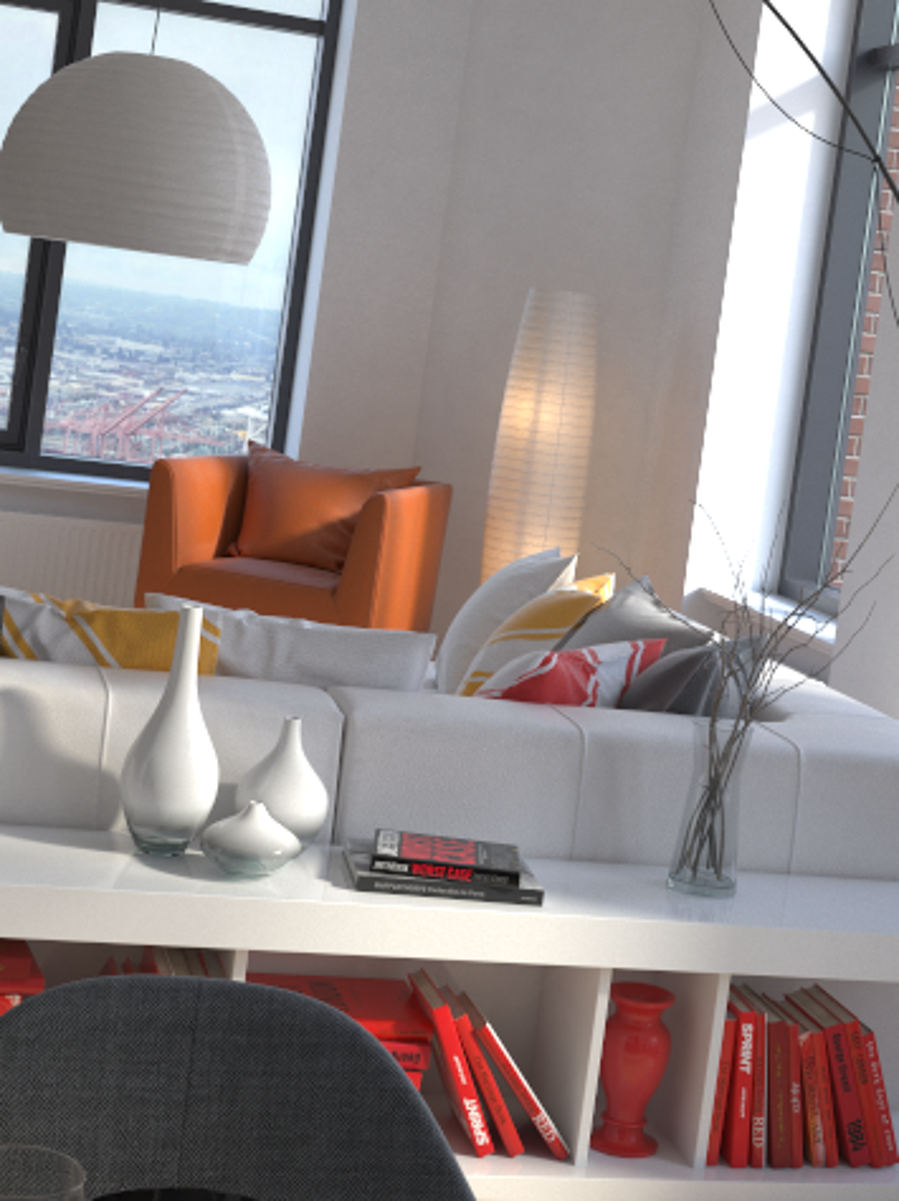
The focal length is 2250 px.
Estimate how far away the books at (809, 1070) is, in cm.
384.2
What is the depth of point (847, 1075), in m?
3.814
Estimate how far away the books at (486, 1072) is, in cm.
368.7
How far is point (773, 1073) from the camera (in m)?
3.781
